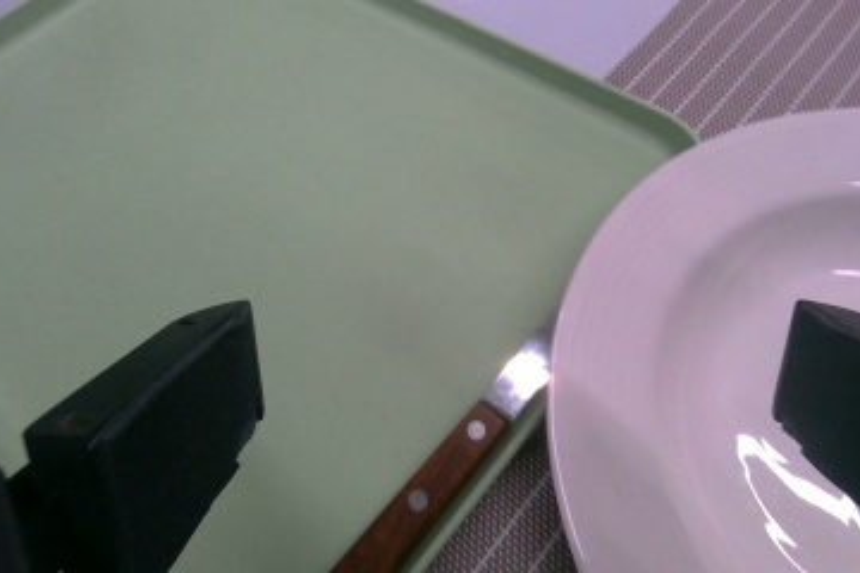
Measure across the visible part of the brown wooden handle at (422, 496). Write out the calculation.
Real size ≈ 1.4 cm
Edge pixels: (406, 483), (441, 512)
Size in pixels = √((441 − 406)² + (512 − 483)²) = 45 px
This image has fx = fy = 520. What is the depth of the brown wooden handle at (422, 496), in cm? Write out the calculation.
Depth = focal length × real size ÷ size in pixels = 520 × 1.4 ÷ 45 = 16.2 cm
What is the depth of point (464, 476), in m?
0.16
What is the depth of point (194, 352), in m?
0.07
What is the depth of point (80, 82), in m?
0.28
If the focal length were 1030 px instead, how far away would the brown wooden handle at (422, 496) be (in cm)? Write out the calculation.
Depth = focal length × real size ÷ size in pixels = 1030 × 1.4 ÷ 45 = 32.0 cm
